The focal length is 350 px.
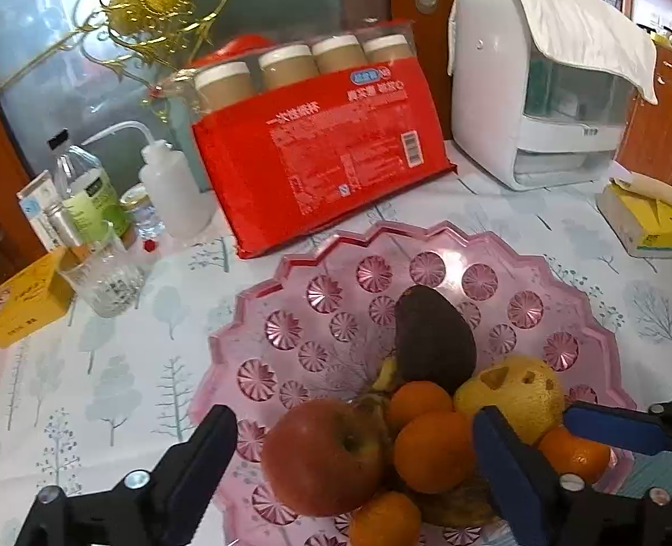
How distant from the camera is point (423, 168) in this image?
397 mm

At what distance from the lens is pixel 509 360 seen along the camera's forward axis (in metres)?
0.194

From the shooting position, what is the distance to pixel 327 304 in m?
0.265

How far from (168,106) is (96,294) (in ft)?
0.982

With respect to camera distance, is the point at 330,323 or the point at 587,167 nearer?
the point at 330,323

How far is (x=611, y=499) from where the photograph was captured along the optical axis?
0.049m

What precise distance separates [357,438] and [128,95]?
53.0 cm

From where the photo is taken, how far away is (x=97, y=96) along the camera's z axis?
0.371 m

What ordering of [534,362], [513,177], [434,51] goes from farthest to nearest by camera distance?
[434,51]
[513,177]
[534,362]

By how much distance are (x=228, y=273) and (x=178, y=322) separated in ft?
0.248

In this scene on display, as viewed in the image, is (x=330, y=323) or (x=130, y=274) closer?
(x=330, y=323)

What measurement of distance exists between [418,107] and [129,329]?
0.410 m

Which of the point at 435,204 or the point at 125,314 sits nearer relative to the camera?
the point at 125,314

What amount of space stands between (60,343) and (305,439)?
1.233 feet

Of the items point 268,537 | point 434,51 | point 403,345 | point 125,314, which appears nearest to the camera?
point 268,537

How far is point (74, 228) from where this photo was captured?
0.382m

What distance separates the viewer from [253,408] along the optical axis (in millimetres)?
206

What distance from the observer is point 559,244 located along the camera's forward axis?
1.101 ft

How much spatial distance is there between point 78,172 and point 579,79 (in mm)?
633

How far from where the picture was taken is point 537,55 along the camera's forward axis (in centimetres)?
25.9

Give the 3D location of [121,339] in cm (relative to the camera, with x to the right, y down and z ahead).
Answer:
(-23.3, 6.4, 31.6)

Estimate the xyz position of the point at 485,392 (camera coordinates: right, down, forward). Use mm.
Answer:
(86, 67, 177)

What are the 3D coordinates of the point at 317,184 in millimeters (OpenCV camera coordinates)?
(-19, -90, 342)
